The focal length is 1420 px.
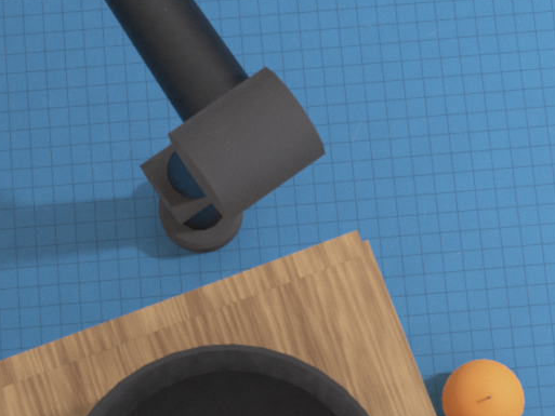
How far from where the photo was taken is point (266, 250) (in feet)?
4.617

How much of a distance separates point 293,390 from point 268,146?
0.138 meters

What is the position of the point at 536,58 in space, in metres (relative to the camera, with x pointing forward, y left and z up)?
(1.448, -0.264, 0.152)

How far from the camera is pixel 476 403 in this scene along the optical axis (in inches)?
51.58

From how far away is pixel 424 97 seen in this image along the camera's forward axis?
4.722ft

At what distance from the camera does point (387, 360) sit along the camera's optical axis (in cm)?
78.7

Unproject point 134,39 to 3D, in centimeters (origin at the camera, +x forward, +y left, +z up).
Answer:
(89.3, 9.0, 10.6)

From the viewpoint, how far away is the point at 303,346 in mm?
788

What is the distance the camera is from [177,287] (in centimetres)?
139.9

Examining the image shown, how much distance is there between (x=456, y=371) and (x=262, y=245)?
228mm

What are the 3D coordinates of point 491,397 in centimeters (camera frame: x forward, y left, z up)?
(130.0, -19.7, -17.4)

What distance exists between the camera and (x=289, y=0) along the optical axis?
1458 millimetres

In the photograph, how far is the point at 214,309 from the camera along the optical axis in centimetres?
79.1

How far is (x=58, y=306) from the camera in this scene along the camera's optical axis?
1.394 meters
